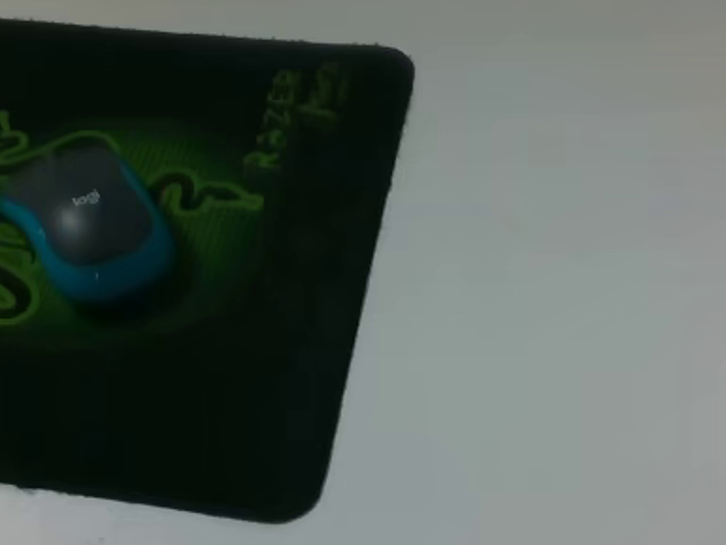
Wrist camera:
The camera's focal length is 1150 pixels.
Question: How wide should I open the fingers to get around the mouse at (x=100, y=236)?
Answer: ~54 millimetres.

